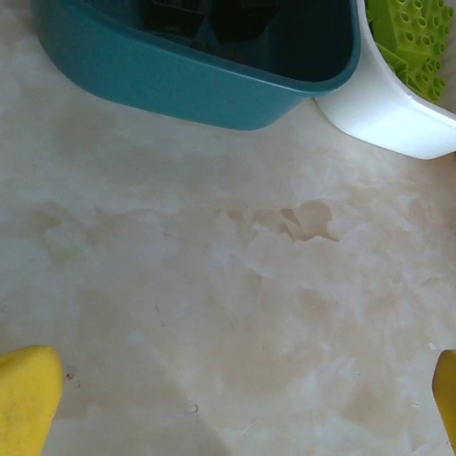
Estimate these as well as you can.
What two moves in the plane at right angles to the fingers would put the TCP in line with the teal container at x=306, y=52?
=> Right by 3.5 cm, up by 7.0 cm.
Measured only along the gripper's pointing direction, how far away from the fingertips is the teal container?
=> 18.1 cm.
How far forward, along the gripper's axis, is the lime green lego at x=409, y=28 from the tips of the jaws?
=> 23.8 cm.
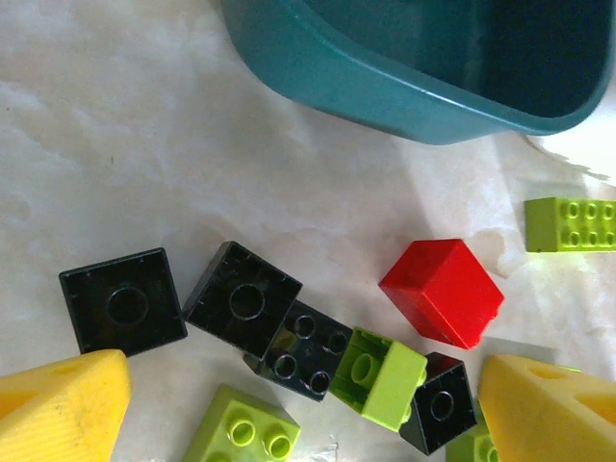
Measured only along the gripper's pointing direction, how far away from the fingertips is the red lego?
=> 6.4 cm.
